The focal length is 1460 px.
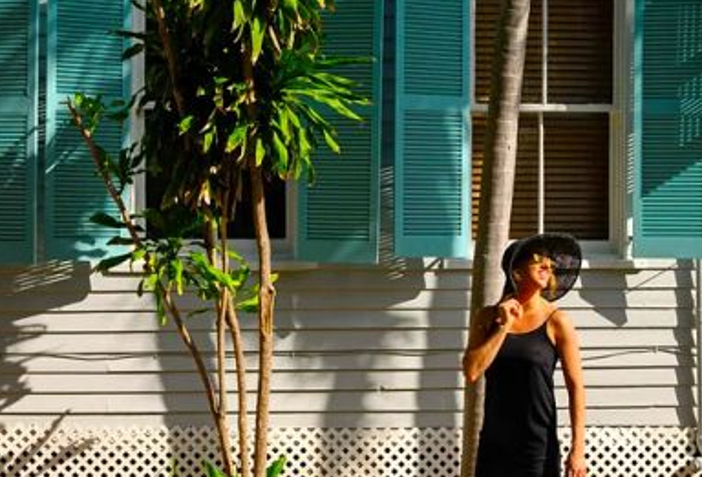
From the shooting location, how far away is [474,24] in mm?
9448

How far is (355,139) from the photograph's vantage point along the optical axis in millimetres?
9083

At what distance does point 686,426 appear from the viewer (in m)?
9.44

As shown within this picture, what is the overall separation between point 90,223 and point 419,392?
7.63 ft

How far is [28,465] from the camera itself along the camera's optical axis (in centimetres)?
916

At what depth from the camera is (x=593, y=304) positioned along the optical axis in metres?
9.41

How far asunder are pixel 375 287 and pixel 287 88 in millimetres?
2001

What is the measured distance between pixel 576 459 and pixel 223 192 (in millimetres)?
2521

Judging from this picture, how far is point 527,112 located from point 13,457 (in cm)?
394

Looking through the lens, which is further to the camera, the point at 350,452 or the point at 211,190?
the point at 350,452

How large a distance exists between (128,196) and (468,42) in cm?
235

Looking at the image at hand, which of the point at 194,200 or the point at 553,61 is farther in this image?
the point at 553,61

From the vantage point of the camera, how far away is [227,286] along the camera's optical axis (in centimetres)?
777

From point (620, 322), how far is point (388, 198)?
5.62 feet

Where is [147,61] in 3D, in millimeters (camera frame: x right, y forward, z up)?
(-1136, 8142, 989)

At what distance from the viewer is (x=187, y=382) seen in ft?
30.3

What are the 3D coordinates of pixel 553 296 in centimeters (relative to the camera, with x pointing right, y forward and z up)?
(93, 668, -27)

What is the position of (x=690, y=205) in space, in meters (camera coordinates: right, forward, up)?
(2.13, 9.12, 0.21)

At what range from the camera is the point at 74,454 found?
30.1ft

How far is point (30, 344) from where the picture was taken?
9162mm
